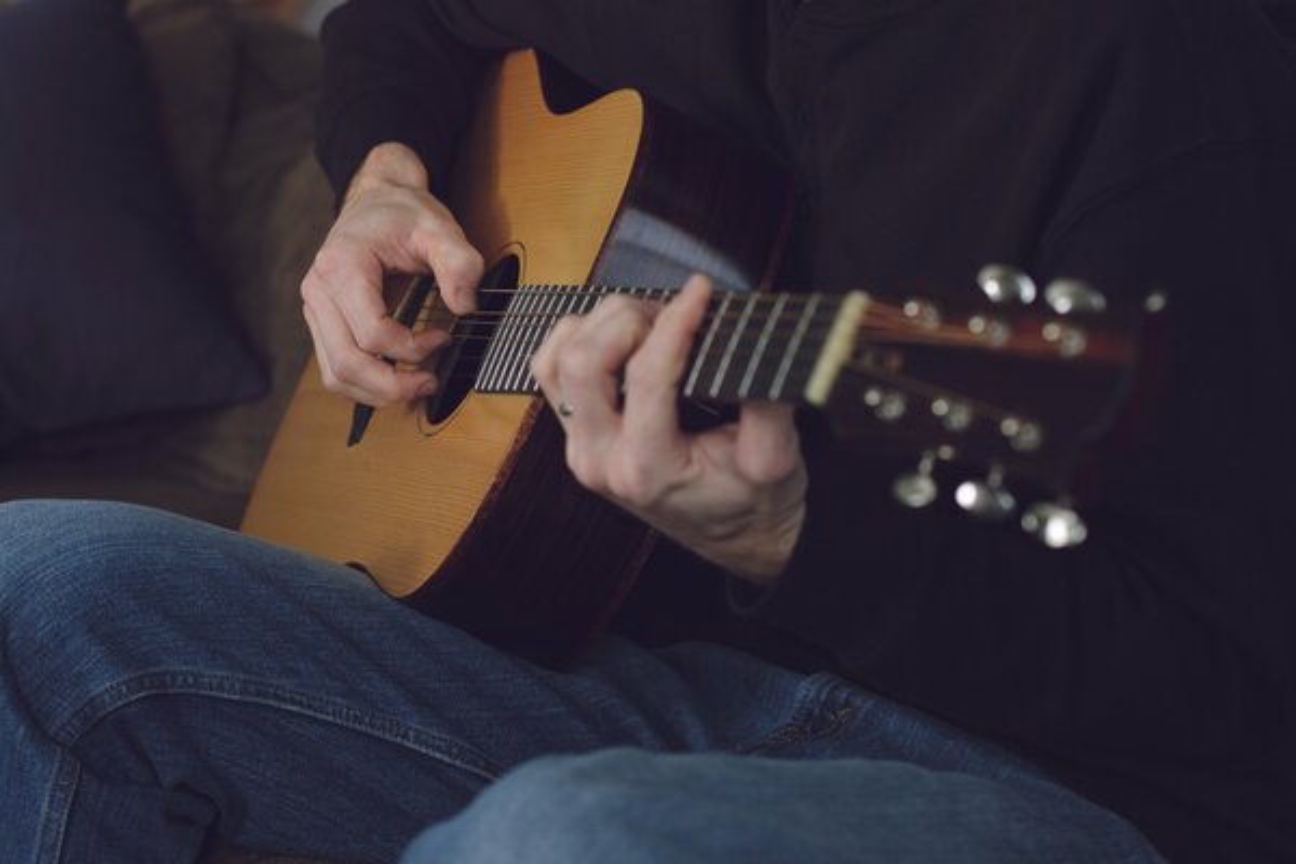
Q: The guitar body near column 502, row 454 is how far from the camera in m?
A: 1.76 m
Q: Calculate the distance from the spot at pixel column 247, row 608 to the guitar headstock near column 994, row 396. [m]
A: 0.66 m
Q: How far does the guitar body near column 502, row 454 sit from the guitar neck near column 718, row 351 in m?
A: 0.35 m
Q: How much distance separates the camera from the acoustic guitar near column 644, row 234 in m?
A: 1.80 m
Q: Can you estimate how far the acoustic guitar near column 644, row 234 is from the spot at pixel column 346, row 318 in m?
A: 0.28 m
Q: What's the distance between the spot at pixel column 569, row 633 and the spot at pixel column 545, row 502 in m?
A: 0.11 m
